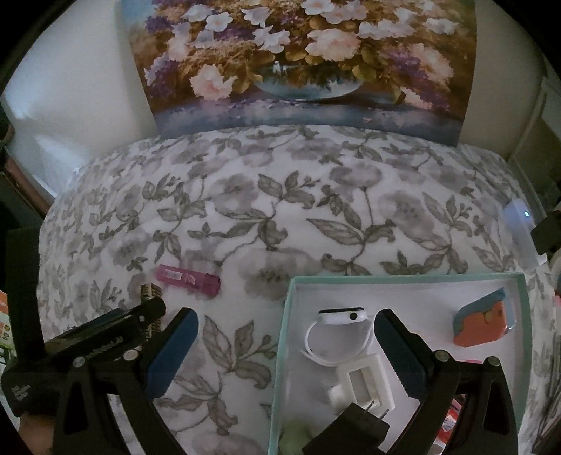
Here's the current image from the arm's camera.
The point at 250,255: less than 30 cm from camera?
Yes
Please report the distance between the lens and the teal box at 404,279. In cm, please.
Approximately 16.6 cm
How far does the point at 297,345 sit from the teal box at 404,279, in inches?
Approximately 4.3 in
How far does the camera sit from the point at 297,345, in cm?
Approximately 17.2 cm
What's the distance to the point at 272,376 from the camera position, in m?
Approximately 0.165 m
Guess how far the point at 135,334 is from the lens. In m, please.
Approximately 0.109 m
